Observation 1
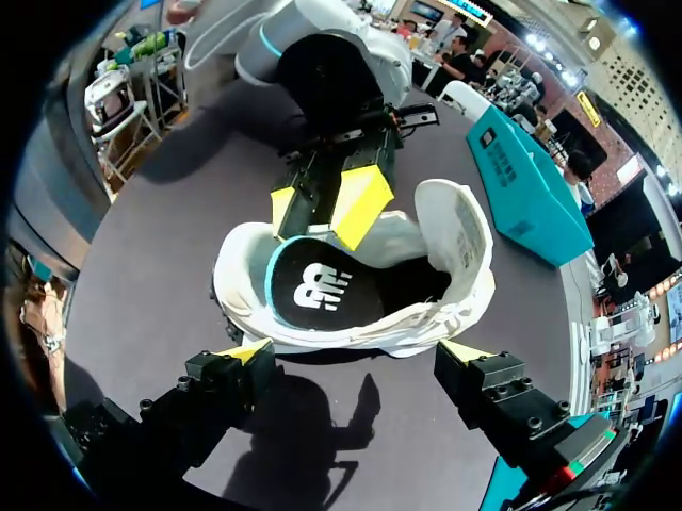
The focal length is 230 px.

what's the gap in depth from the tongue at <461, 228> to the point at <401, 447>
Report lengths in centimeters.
6
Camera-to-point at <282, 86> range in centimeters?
38
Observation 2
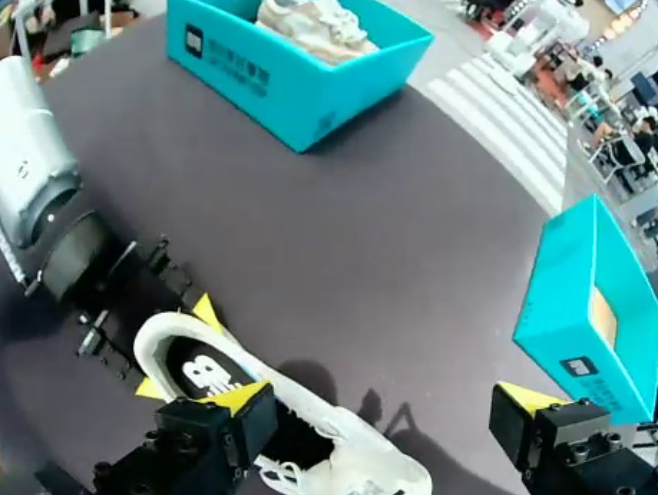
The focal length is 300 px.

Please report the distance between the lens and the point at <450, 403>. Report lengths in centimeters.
32
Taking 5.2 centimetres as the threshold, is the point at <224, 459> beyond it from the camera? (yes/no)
Yes
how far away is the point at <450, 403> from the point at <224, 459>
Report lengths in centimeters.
34
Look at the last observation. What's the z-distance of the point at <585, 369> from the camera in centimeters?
30
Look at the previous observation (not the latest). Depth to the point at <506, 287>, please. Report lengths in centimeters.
32
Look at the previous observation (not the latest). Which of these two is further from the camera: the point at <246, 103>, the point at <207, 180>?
point at <246, 103>
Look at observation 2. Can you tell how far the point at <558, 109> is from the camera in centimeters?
301
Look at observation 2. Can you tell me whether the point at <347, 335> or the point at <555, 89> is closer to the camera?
point at <347, 335>
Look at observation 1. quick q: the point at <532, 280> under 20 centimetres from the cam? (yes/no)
No
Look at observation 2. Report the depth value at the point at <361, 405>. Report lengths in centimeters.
30
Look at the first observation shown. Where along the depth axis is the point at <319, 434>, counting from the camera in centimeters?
17
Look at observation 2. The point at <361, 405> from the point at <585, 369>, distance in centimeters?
35
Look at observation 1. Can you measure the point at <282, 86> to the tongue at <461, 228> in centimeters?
52
